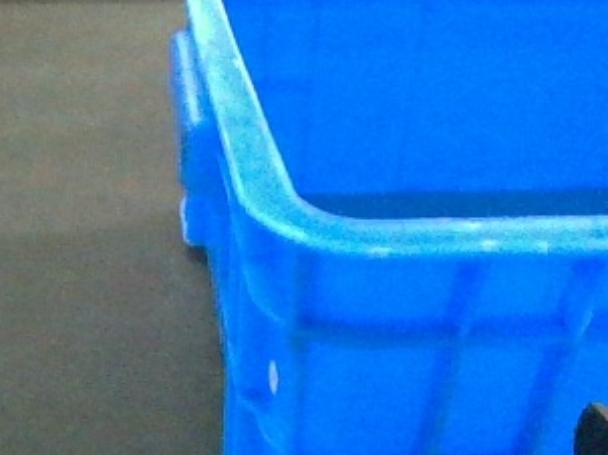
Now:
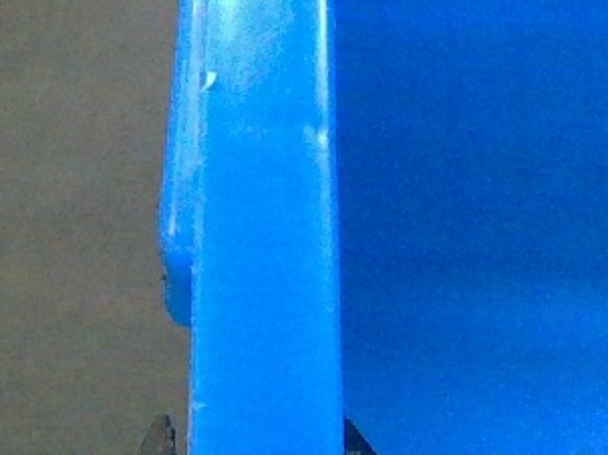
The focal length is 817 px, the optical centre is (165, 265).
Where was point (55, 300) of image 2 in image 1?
[80, 190]
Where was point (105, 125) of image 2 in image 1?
[108, 93]
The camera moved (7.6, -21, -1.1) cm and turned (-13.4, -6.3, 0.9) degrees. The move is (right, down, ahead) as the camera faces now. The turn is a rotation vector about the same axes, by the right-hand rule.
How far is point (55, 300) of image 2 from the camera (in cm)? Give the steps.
Same point in image 1: (80, 190)
Lens distortion: small
Corrected for the turn = (80, 190) rotated by (13.4, 6.3, -0.9) degrees = (166, -9)
Disparity in y = -9 − 300 = -309 px
Pixels from centre = -9 − 265 = -274 px
Depth = (focal length × move down − pixels from centre × move ahead) / disparity = (817 × (-21) − (-274) × (-1.1)) / (-309) = (-17157 − 301.4) / (-309) = -17458.4 / (-309) = 56.5 cm
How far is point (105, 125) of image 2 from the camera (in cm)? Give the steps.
Same point in image 1: (108, 93)
Lens distortion: small
Corrected for the turn = (108, 93) rotated by (13.4, 6.3, -0.9) degrees = (193, -120)
Disparity in y = -120 − 125 = -245 px
Pixels from centre = -120 − 265 = -385 px
Depth = (focal length × move down − pixels from centre × move ahead) / disparity = (817 × (-21) − (-385) × (-1.1)) / (-245) = (-17157 − 423.5) / (-245) = -17580.5 / (-245) = 71.8 cm
